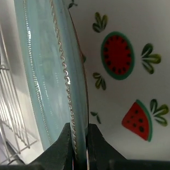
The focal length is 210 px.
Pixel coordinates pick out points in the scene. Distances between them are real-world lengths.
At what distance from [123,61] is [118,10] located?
0.138 feet

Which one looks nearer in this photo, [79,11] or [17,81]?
[79,11]

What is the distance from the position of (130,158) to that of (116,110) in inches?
1.93

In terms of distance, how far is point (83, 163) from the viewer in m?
0.105

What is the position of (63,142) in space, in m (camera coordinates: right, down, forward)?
(-0.011, 0.029, 0.103)

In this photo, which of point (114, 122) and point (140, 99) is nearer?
point (140, 99)

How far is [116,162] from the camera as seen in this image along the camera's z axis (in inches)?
1.37

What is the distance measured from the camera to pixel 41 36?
0.759 feet

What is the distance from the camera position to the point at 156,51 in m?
0.154

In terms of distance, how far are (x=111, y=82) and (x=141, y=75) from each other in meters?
0.038

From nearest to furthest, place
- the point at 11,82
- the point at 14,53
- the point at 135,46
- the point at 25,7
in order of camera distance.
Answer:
the point at 135,46
the point at 25,7
the point at 14,53
the point at 11,82

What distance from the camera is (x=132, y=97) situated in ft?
0.610

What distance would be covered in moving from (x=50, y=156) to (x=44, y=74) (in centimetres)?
16.8

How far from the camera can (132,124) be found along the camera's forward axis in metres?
0.192

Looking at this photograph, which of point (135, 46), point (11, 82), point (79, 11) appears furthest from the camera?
point (11, 82)

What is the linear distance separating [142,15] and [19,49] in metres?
0.336

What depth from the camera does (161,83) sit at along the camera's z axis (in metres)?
0.158

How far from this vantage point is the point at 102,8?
7.43 inches

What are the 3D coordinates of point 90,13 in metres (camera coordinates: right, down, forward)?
(0.005, -0.067, 0.203)

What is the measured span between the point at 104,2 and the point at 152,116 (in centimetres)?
10.4

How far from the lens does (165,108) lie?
160 mm

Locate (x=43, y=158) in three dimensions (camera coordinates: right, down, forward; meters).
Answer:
(-0.017, 0.030, 0.084)
